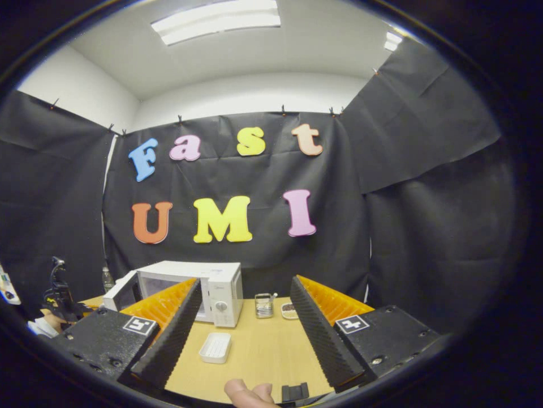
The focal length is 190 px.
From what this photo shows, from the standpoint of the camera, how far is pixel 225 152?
113.4 cm

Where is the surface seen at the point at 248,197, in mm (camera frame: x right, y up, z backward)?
(-140, 44, -1082)

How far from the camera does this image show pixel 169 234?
3.217 feet

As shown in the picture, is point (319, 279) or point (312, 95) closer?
point (319, 279)

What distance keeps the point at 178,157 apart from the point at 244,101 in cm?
94.1

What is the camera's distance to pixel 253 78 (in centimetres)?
157.9

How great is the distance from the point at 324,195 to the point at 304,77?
1.625m

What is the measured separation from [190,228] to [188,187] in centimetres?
29.9

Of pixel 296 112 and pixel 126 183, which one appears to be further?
pixel 296 112

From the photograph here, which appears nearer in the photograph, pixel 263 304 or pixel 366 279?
pixel 263 304

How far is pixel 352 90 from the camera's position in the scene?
4.920 feet

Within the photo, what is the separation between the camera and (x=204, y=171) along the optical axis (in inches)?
43.04

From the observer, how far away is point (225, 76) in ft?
5.355

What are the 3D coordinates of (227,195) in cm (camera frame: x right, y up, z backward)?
(-26.6, 5.7, -108.2)

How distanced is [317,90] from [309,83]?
0.528 ft

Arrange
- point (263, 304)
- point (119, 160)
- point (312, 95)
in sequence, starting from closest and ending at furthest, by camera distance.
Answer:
point (263, 304), point (119, 160), point (312, 95)

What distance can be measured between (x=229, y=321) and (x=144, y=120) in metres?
2.167

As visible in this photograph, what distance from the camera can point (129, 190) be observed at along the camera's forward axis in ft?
3.073

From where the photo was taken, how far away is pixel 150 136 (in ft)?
3.439

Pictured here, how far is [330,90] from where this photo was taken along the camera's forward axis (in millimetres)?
1497

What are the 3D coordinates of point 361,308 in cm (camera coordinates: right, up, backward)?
(6.2, -7.3, -8.7)

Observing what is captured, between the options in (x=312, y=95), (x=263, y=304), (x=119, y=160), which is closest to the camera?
(x=263, y=304)

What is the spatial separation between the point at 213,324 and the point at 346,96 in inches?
90.12
